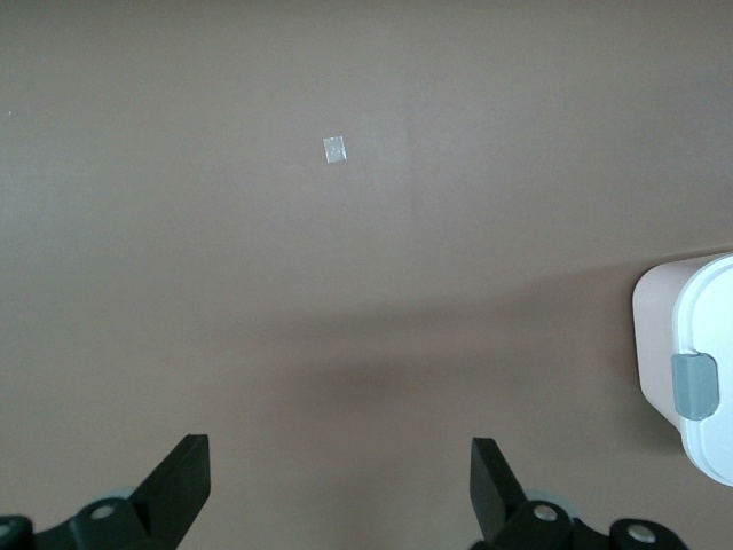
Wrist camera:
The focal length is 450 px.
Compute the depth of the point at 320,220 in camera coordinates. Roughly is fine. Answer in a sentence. The z-distance from the camera to the point at 320,220 is 57cm.
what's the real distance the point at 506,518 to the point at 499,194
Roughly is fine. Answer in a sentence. The segment joining the point at 506,518 and the point at 499,194 has a length of 49cm.
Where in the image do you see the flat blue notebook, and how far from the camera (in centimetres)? I don't see the flat blue notebook anywhere in the frame.
